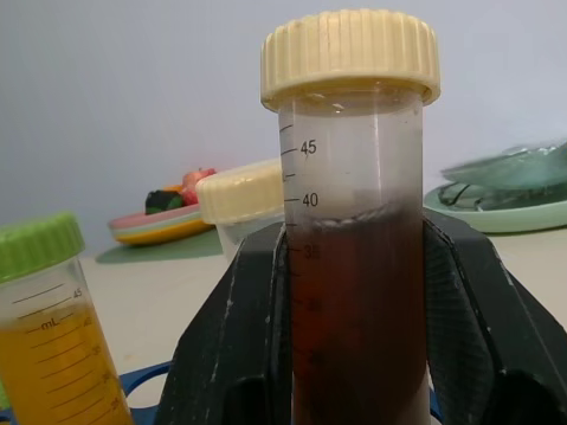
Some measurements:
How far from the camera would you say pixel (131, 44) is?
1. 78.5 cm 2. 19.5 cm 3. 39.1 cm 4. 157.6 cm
1
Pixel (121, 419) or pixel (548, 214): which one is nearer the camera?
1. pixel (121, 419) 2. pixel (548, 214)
1
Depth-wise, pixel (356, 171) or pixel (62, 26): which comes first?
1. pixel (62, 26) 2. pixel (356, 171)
2
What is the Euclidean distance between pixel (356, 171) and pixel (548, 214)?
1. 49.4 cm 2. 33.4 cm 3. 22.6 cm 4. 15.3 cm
2
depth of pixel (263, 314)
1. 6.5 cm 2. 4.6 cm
1
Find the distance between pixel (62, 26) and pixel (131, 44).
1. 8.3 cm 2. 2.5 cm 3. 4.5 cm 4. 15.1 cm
4
